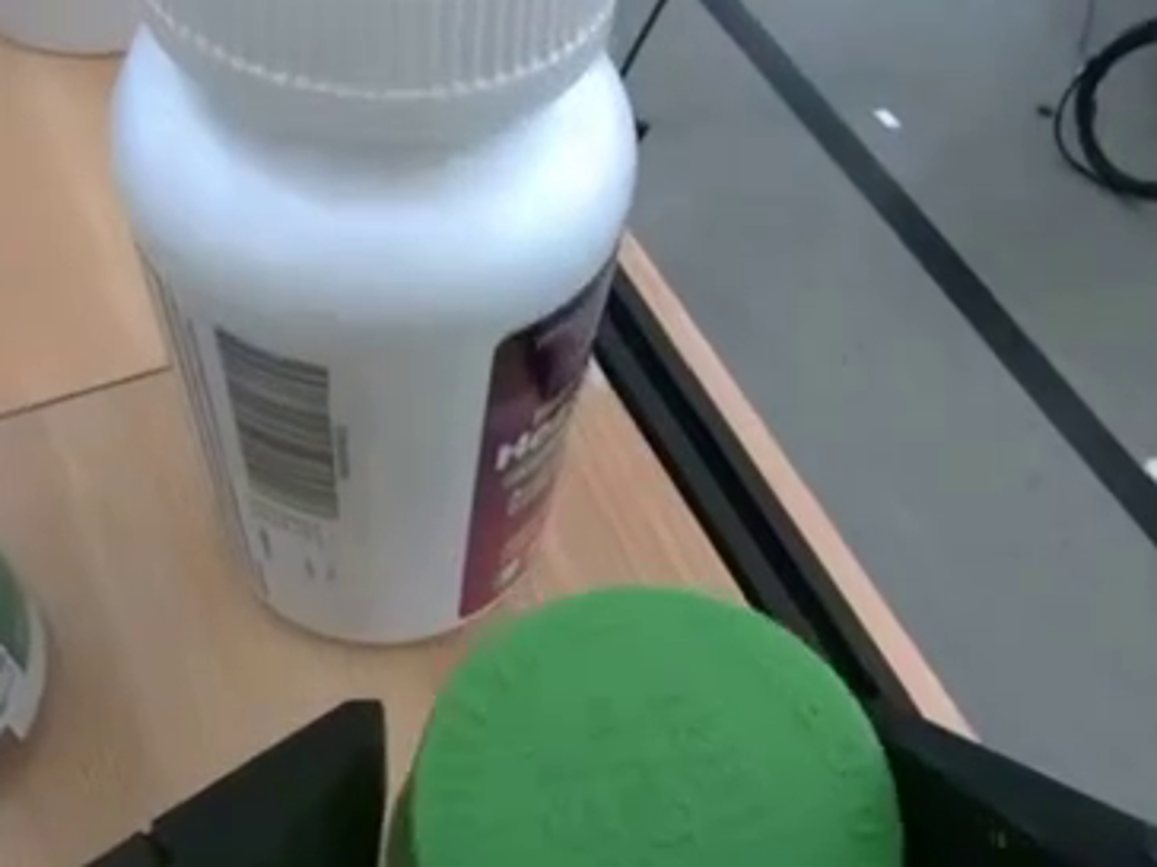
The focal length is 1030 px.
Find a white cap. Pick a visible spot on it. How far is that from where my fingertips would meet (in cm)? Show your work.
Where the fingertips would meet: pixel (632, 738), depth ≈ 10.9 cm
White cap: pixel (363, 61), depth ≈ 9.5 cm
Forward = object depth − fingertip depth = 9.5 − 10.9 = -1.4 cm
Right of the fingertips ≈ -2.6 cm
Down from the fingertips ≈ -6.5 cm
Total distance = √(forward² + right² + down²) = √((-1.4)² + (-2.6)² + (-6.5)²) = 7.1 cm
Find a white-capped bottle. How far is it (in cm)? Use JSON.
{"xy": [379, 128], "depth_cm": 10.2}
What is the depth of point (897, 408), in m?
1.34
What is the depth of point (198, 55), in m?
0.10
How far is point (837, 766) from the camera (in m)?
0.09
